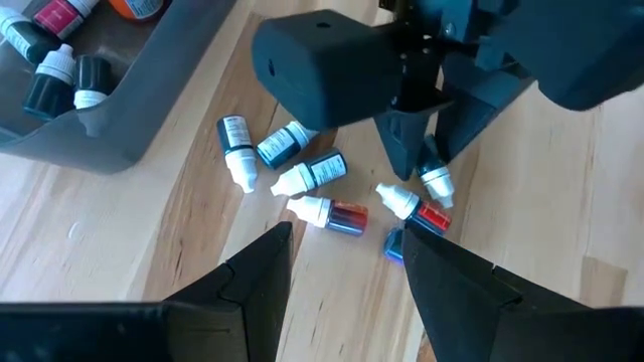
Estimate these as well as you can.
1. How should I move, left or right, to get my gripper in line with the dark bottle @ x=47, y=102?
Left!
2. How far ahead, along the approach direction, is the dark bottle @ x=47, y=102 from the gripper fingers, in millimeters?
Around 104 millimeters forward.
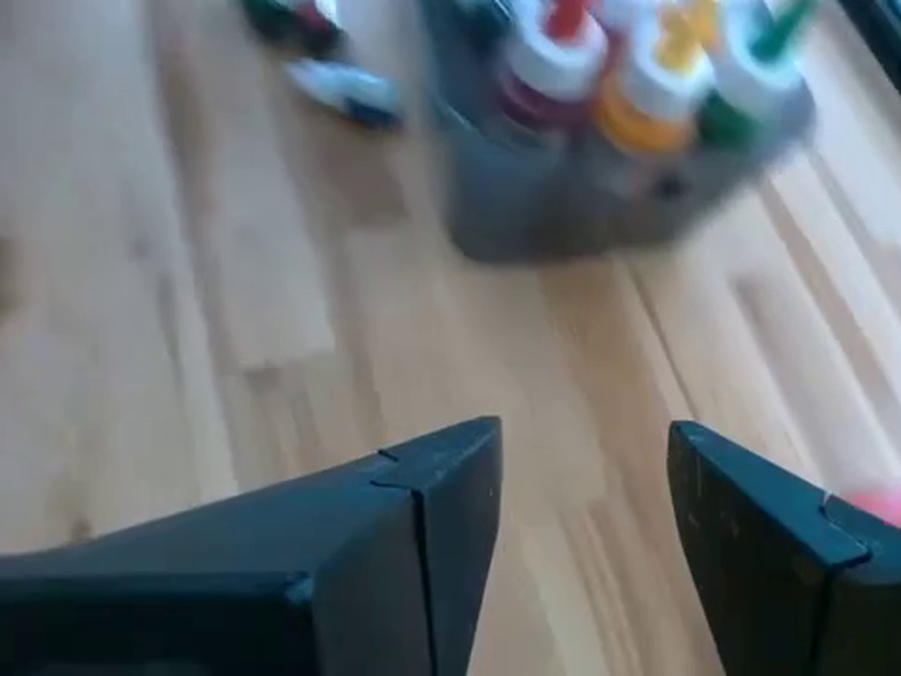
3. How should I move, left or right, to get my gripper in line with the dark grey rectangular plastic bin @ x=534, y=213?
Left!
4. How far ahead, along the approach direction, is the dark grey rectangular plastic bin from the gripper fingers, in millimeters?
Around 147 millimeters forward.
